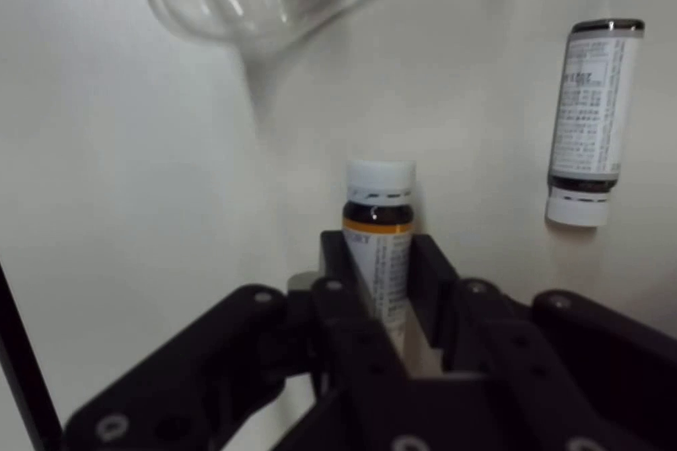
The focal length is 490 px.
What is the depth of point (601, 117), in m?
0.184
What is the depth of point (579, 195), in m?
0.195
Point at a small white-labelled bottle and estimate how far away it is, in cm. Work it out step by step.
Position in the image: (602, 39)
Opposite edges: (573, 225), (609, 19)
Span in the image = sqrt((609 - 573)**2 + (225 - 19)**2) = 209 px
Actual span ~ 7.8 cm
Distance from the camera = focal length * actual span / span in the image = 490 * 7.8 / 209 = 18.3 cm
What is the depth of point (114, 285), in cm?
23.5
